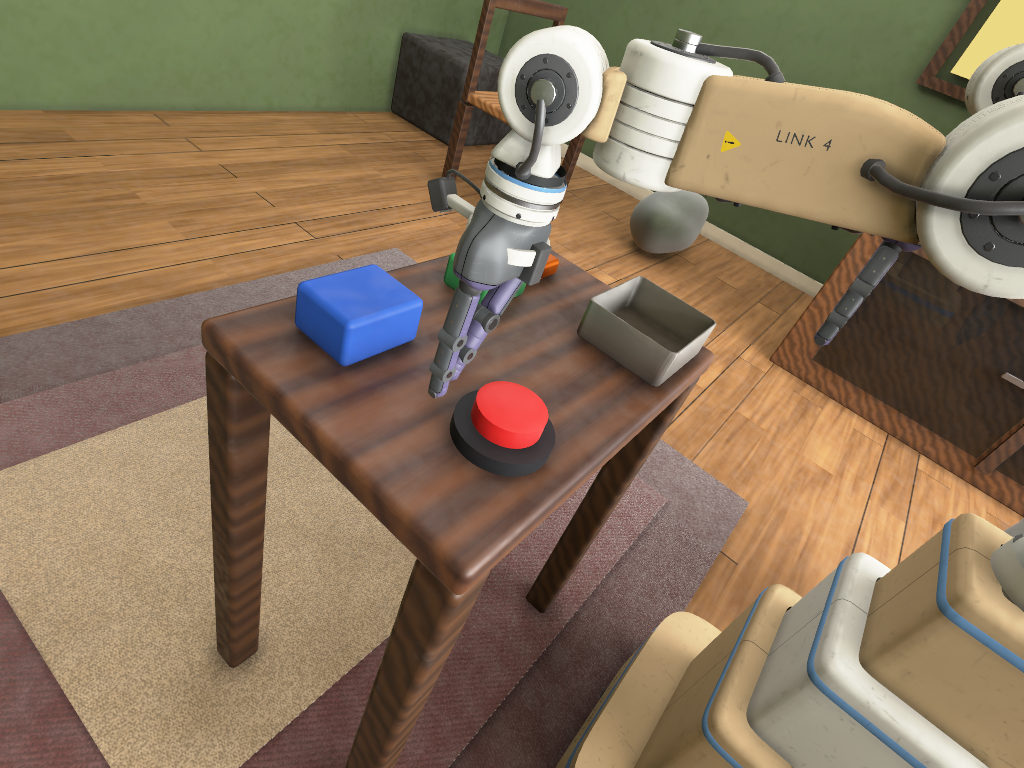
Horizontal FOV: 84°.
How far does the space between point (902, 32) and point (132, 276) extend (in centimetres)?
372.6

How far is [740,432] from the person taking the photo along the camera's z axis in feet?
7.13

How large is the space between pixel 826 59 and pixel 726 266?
1213 mm

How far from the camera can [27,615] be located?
1.00 meters

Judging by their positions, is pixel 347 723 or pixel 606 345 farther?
pixel 347 723

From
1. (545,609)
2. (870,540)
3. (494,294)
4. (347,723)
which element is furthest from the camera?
(870,540)

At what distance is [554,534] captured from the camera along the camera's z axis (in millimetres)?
1488

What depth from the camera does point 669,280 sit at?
10.179 feet

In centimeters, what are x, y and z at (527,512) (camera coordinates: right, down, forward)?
(1.5, 12.0, 53.1)

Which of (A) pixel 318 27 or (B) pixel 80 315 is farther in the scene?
(A) pixel 318 27

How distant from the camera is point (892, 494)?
7.088ft

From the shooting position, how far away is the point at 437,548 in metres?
0.48

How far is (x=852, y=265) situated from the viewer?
237.0 centimetres

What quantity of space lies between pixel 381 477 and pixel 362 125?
139.60 inches

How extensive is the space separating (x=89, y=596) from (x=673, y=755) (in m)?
1.05

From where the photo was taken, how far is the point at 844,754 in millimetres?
679

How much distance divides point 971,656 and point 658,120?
63.8 cm

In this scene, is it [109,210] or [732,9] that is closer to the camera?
[109,210]

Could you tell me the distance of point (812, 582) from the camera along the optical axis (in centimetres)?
167.9

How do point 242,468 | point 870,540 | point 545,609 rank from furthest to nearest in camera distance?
1. point 870,540
2. point 545,609
3. point 242,468

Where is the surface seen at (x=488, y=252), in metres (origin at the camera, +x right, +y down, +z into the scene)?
(-0.017, -0.095, 0.408)

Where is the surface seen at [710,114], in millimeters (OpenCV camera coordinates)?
(115, -157, 329)

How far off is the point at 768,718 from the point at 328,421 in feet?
2.20
